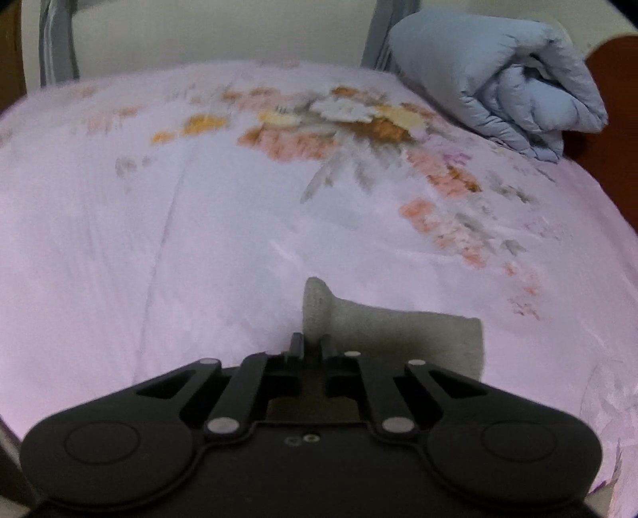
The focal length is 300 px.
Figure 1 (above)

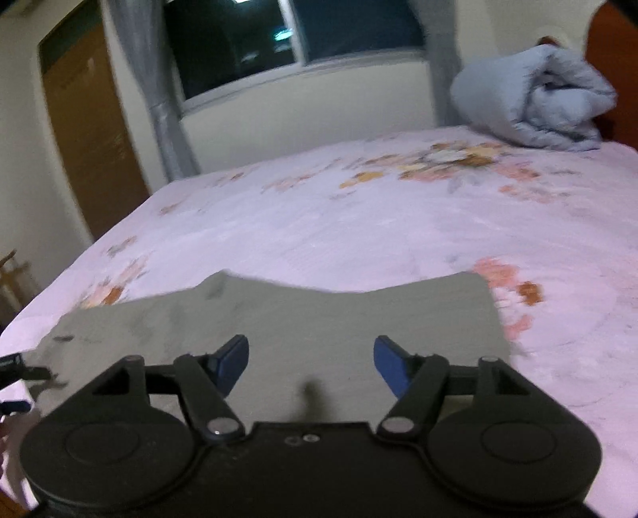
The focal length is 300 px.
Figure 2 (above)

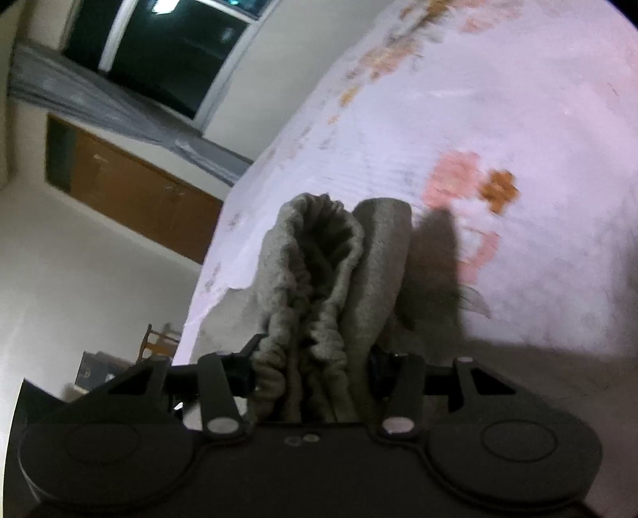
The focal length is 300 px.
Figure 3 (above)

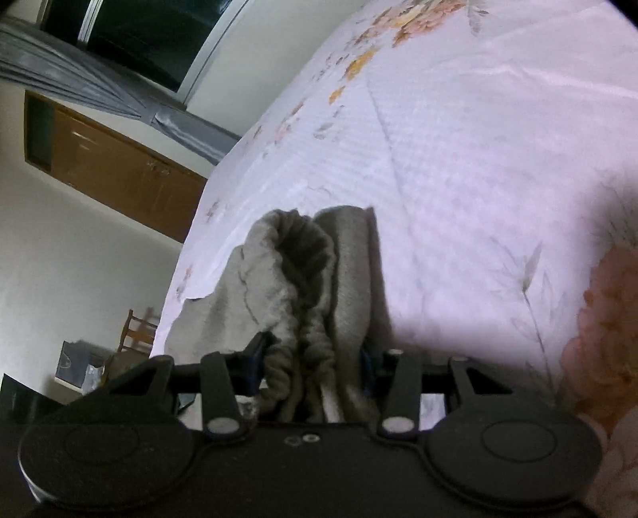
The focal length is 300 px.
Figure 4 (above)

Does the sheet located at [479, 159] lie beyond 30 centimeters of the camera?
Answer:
No.
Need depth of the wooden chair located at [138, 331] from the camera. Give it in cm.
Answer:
192.8 centimeters.
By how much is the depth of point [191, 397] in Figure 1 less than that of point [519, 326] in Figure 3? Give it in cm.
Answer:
5.6 centimeters.
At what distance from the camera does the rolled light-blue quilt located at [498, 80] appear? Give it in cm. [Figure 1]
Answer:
43.7 centimeters.
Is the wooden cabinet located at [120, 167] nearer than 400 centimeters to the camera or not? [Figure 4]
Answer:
Yes.
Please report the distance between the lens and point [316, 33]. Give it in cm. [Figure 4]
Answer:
109.6 centimeters.
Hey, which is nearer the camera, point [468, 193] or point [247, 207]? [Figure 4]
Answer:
Point [468, 193].
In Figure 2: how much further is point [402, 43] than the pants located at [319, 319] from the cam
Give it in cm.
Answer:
105.8 centimeters.
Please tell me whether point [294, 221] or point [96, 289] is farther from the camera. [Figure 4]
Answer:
Point [96, 289].
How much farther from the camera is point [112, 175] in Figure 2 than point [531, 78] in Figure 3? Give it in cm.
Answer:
157.9 centimeters.
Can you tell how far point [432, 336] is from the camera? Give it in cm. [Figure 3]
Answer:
16.9 centimeters.
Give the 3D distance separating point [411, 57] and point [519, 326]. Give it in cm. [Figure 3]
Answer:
44.7 centimeters.
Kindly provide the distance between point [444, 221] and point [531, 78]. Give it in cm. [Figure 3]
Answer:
15.8 centimeters.
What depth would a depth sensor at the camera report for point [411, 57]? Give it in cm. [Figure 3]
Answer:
36.5 centimeters.
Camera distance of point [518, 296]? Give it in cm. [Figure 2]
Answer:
23.6 centimeters.
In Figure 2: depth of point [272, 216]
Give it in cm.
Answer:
55.8 centimeters.
